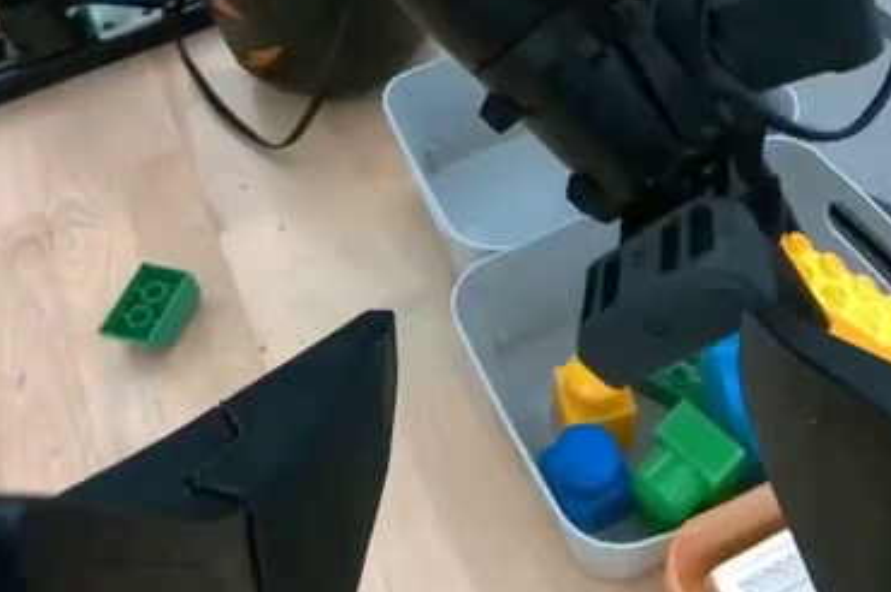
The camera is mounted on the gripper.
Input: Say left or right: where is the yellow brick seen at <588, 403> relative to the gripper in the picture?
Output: right
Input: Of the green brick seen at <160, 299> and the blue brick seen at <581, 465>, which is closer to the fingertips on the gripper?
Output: the blue brick
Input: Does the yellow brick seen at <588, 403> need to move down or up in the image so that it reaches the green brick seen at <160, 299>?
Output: up
